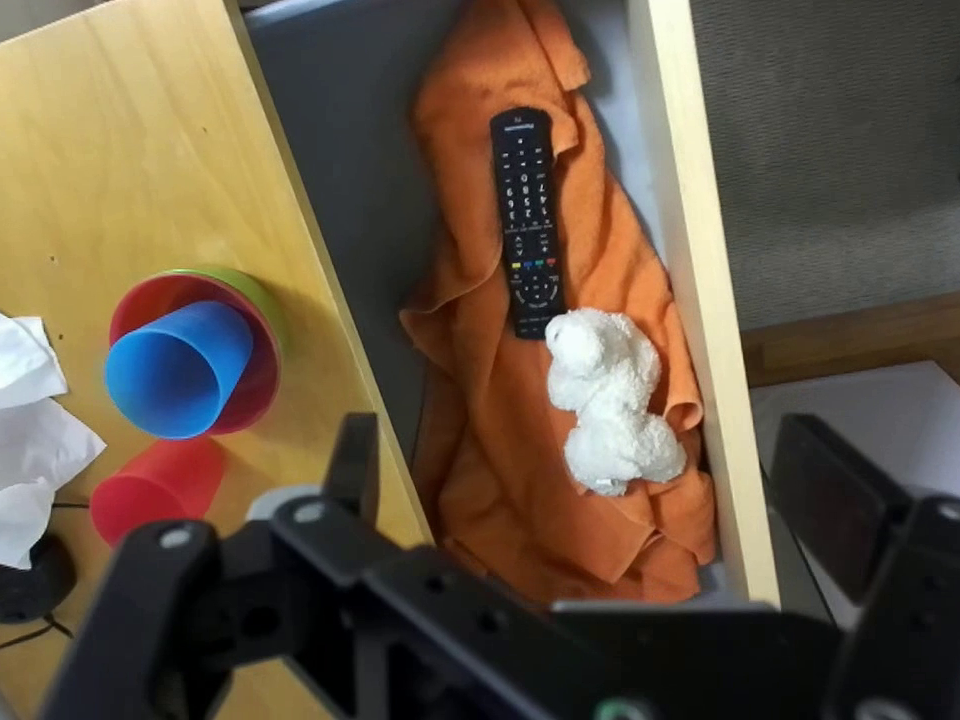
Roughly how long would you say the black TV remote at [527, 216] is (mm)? 211 millimetres
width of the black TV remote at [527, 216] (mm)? 50 millimetres
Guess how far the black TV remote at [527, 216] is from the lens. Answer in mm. 661 millimetres
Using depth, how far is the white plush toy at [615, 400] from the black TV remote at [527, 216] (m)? 0.182 metres
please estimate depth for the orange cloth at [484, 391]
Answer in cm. 73.3 centimetres
